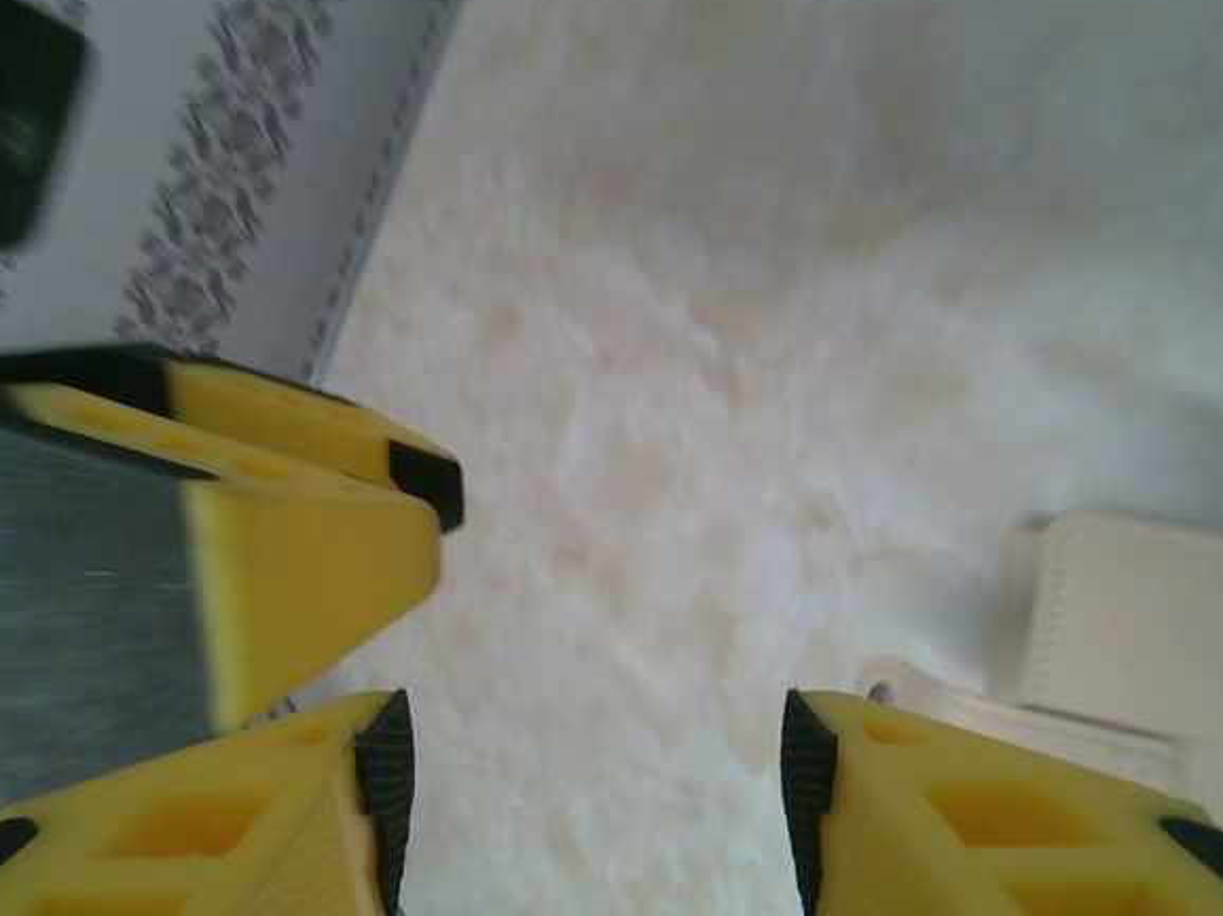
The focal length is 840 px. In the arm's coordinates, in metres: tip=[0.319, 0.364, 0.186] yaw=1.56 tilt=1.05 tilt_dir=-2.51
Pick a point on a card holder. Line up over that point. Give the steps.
Card holder: pixel (1154, 618)
Where the gripper would land: (1087, 705)
Offset right in the picture ≈ 0.019 m
Offset up in the picture ≈ 0.020 m
Picture right, in the arm's axes = (cos(yaw), sin(yaw)) = (cos(1.56), sin(1.56)) = (0.011, 1.000)
Picture up, in the arm's axes = (-sin(yaw), cos(yaw)) = (-1.000, 0.011)
Move = offset right * picture right + offset up * picture up = 0.019 * (0.011, 1.000) + 0.020 * (-1.000, 0.011) = (-0.020, 0.019) m
New position = tip + move = (0.319, 0.364) + (-0.020, 0.019) = (0.299, 0.383) m
Length of the move = sqrt((-0.020)^2 + 0.019^2) = 0.028 m
Lined up already (within 0.02 m)? 0.028 >= 0.02, so no
